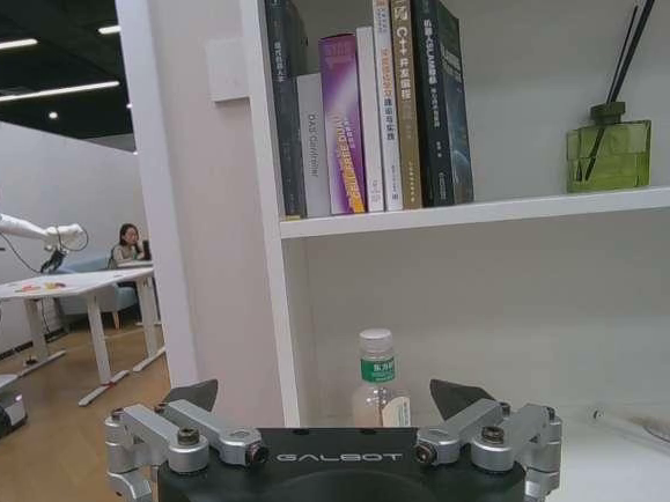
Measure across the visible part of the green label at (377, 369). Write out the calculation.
Physical span: about 3.8 cm
Edges: (361, 371), (393, 369)
Apparent span = sqrt((393 - 361)^2 + (371 - 369)^2) = 32 px
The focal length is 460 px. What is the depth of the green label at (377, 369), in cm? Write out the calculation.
Depth = focal length * physical span / apparent span = 460 * 3.8 / 32 = 54.6 cm
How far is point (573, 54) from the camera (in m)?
0.639
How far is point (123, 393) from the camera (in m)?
3.013
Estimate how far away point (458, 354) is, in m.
0.734
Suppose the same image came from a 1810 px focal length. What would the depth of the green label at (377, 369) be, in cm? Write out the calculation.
Depth = focal length * physical span / apparent span = 1810 * 3.8 / 32 = 214.9 cm
